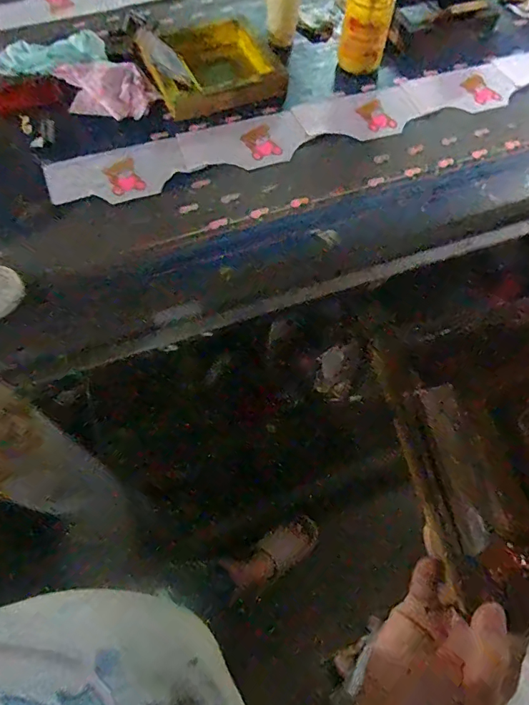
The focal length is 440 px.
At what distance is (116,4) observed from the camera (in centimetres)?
116.5

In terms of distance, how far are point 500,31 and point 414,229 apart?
681 millimetres

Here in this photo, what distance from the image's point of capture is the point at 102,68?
927mm

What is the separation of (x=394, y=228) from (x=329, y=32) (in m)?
0.621

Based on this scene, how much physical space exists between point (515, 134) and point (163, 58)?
74.9 cm

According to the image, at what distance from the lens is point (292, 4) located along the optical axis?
990 millimetres

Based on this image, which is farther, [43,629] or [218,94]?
[218,94]

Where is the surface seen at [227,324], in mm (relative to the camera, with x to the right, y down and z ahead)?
(-59, -45, 703)

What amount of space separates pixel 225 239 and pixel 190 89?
0.404m

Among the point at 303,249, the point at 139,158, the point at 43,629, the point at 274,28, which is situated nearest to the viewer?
the point at 43,629

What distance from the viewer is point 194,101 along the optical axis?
91.1cm

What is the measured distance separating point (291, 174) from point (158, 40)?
0.444m

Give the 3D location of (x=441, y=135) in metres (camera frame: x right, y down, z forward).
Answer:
(0.357, -0.438, 0.888)

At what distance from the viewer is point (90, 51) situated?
3.338ft

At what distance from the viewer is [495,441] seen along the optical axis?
71.7 cm

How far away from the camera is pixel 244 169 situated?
85.7 cm

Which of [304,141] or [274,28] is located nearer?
[304,141]

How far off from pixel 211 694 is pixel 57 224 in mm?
740

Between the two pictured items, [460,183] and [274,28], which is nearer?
[460,183]

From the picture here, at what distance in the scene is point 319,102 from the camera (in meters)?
0.916

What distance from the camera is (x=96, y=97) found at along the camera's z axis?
0.920 metres

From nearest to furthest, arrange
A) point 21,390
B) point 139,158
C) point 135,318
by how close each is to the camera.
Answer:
point 21,390 → point 135,318 → point 139,158

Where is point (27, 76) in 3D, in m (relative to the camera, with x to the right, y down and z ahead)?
(-0.504, -0.587, 0.936)
